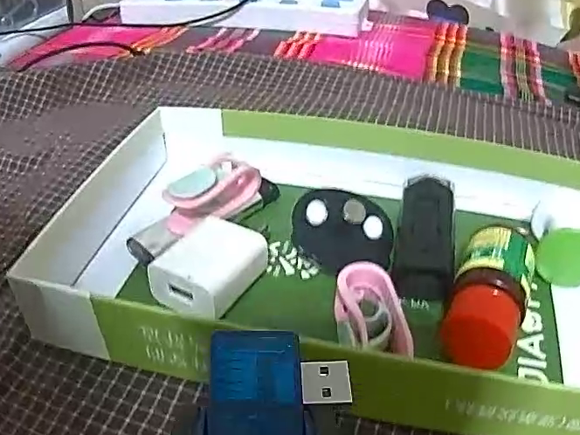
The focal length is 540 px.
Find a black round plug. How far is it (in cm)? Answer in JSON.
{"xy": [344, 223], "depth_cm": 22.6}
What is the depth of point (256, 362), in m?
0.12
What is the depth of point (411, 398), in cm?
16.4
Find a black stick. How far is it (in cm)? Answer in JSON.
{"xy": [427, 230], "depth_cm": 21.6}
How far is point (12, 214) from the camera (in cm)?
27.6
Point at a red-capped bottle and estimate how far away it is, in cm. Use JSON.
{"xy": [488, 295], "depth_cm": 17.7}
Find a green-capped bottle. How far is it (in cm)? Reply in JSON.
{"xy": [571, 252], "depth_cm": 20.2}
